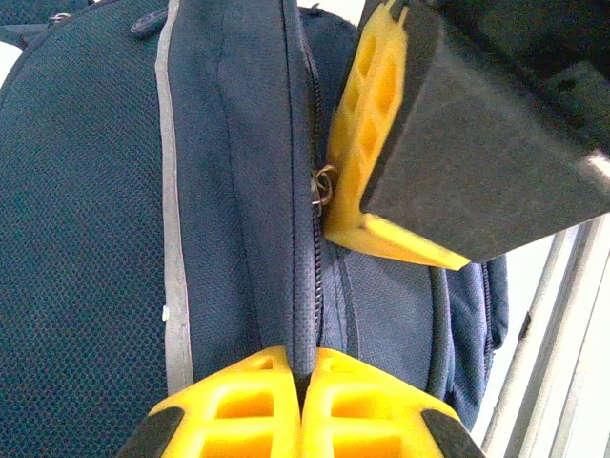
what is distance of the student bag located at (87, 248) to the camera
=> About 0.114 m.
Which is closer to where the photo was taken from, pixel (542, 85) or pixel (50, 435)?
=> Pixel (542, 85) is closer.
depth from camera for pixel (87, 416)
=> I'd say 0.098 m.
